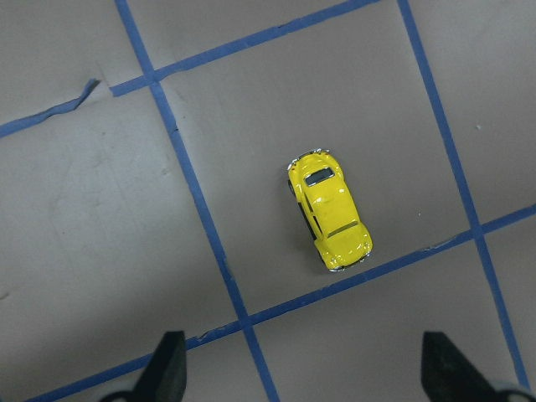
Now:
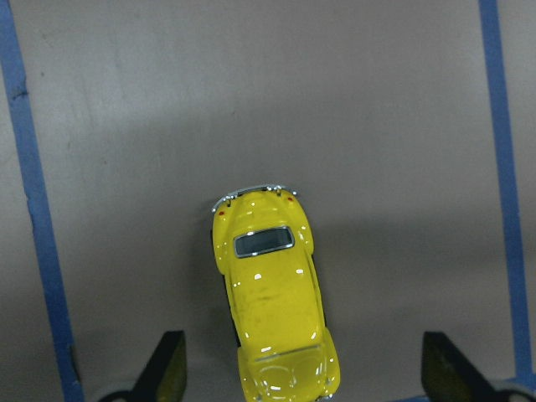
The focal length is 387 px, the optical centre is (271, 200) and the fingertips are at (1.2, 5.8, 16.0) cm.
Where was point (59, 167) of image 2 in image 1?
[201, 165]
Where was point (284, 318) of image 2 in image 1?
[336, 213]
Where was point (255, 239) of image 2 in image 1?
[315, 176]
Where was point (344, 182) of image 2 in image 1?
[352, 139]
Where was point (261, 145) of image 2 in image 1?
[304, 129]
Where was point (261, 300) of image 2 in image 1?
[324, 204]
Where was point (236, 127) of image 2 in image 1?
[289, 123]
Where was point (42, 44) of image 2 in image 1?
[181, 102]
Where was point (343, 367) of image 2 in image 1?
[373, 238]
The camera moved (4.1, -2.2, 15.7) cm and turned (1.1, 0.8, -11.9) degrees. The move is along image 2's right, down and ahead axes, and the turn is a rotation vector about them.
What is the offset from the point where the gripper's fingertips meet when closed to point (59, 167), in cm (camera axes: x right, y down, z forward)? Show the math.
Match in image 1: (201, 165)
Lens distortion: small
Without the rotation = (201, 165) rotated by (-1.1, -0.8, 11.9) degrees = (204, 158)
Parallax in x = 204 − 59 = 145 px
Pixels from centre = 204 − 271 = -67 px
Depth = (focal length × move right − pixels from centre × move ahead) ÷ parallax = (387 × 4.1 − (-67) × 15.7) ÷ 145 = (1586.7 − (-1051.9)) ÷ 145 = 2638.6 ÷ 145 = 18.2 cm
Right of the camera = (x − centre x) × depth ÷ focal length = (59 − 271) × 18.2 ÷ 387 = -10.0 cm
Down from the camera = (y − centre y) × depth ÷ focal length = (167 − 200) × 18.2 ÷ 387 = -1.6 cm
From the fingertips = (right, down, depth) − fingertips = (-10.0, -1.6, 18.2) − (1.2, 5.8, 16.0) = (-11.2, -7.4, 2.2) cm
Between the fingers? no
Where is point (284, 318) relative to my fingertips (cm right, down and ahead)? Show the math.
Match in image 1: (336, 213)
Lens distortion: small
Without the rotation = (336, 213) rotated by (-1.1, -0.8, 11.9) degrees = (326, 233)
Parallax in y = 233 − 318 = -85 px
Pixels from centre = 233 − 200 = 33 px
Depth = (focal length × move down − pixels from centre × move ahead) ÷ parallax = (387 × (-2.2) − 33 × 15.7) ÷ (-85) = (-851.4 − 518.1) ÷ (-85) = -1369.5 ÷ (-85) = 16.1 cm
Right of the camera = (x − centre x) × depth ÷ focal length = (284 − 271) × 16.1 ÷ 387 = 0.5 cm
Down from the camera = (y − centre y) × depth ÷ focal length = (318 − 200) × 16.1 ÷ 387 = 4.9 cm
From the fingertips = (right, down, depth) − fingertips = (0.5, 4.9, 16.1) − (1.2, 5.8, 16.0) = (-0.7, -0.9, 0.1) cm
Between the fingers? yes
